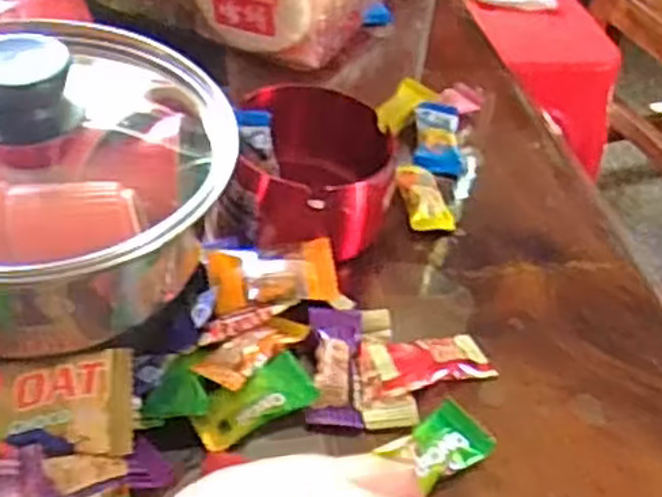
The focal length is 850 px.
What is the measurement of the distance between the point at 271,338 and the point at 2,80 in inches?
6.00

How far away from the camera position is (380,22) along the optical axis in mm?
608

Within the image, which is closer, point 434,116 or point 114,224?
point 114,224

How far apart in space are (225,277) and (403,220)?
4.41 inches

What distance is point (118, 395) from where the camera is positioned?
32.4 cm

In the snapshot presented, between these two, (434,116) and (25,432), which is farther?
(434,116)

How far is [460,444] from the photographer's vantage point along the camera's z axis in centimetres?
34.7

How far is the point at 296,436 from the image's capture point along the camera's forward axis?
350 millimetres

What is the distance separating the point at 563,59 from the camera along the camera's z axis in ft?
3.92

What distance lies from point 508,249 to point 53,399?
0.25m

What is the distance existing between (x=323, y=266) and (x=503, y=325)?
9.3 cm

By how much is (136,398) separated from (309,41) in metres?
0.28

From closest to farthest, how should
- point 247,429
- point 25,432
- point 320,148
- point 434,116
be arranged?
point 25,432 < point 247,429 < point 320,148 < point 434,116

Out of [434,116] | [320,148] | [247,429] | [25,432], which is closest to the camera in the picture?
[25,432]

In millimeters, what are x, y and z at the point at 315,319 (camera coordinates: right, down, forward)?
(-7, 32, 382)

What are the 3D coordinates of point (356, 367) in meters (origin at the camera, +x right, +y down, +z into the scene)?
(0.011, 0.051, 0.367)

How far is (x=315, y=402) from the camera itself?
0.36m

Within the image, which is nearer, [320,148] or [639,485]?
[639,485]

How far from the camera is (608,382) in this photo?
0.40m

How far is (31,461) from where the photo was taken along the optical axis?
11.44 inches

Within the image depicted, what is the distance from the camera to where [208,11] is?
533 mm

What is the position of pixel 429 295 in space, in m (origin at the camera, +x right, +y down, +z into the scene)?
(0.048, 0.023, 0.424)

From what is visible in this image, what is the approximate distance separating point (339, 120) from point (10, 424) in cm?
22.0
